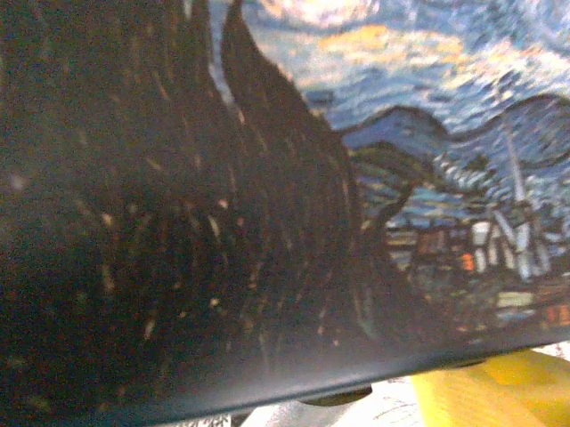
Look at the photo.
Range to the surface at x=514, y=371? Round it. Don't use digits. seven centimetres
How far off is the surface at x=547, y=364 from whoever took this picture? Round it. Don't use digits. seven centimetres
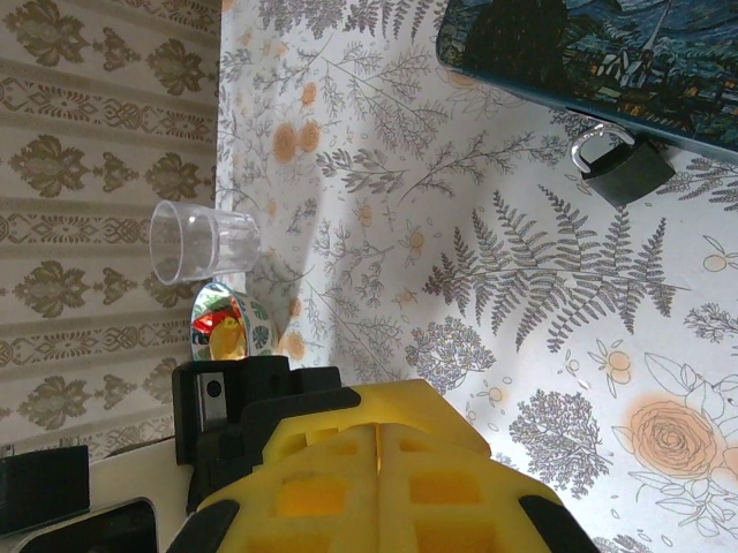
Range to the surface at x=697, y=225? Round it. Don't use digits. twenty-one centimetres
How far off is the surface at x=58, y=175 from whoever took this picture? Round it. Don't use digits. fifty-one centimetres
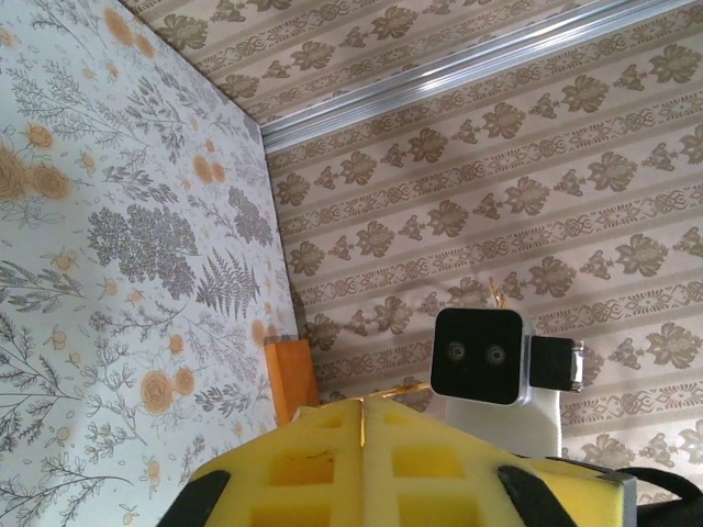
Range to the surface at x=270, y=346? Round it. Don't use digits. sixty-one centimetres
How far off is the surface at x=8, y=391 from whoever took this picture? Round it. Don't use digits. twenty-eight centimetres
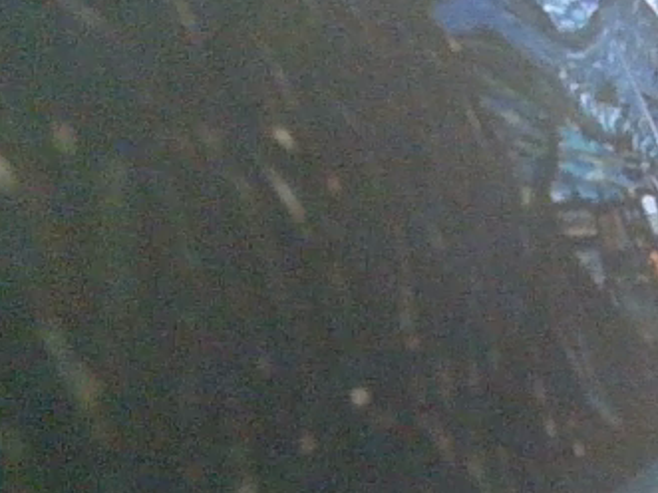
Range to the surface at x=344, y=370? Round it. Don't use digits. five centimetres
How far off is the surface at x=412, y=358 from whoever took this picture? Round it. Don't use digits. five centimetres
